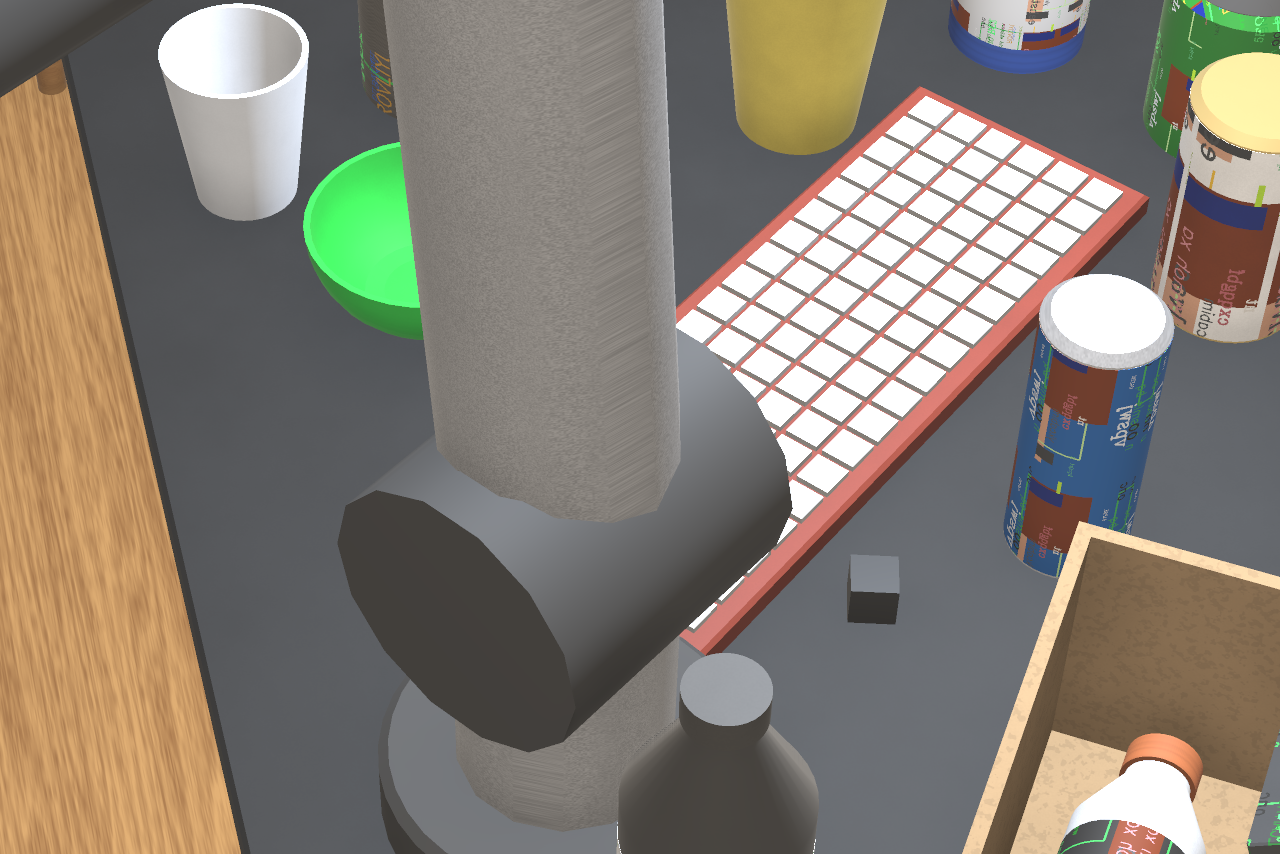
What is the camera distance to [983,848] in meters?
0.993

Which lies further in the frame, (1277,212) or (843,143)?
(843,143)

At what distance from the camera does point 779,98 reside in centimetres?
138.7

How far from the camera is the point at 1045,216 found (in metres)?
1.368

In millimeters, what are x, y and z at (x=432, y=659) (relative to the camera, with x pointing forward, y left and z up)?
(1027, 73, -81)

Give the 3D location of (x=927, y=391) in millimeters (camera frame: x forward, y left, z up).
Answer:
(1284, -126, 16)

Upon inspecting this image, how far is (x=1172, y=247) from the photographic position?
1.313m

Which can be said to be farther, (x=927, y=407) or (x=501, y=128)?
(x=927, y=407)

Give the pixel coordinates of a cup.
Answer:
(245, 128)

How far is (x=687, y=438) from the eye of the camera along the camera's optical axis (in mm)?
1003

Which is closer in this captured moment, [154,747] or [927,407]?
[927,407]

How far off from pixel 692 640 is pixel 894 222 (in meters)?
0.267

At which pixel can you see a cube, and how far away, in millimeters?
(873, 589), 1200 millimeters

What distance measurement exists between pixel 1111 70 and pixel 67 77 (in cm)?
52.1

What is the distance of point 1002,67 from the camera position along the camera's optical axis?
4.793 feet

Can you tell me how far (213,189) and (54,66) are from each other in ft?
5.128

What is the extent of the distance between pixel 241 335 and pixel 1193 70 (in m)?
0.459

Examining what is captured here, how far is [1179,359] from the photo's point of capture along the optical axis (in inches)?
52.17

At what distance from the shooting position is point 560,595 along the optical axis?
0.964 m
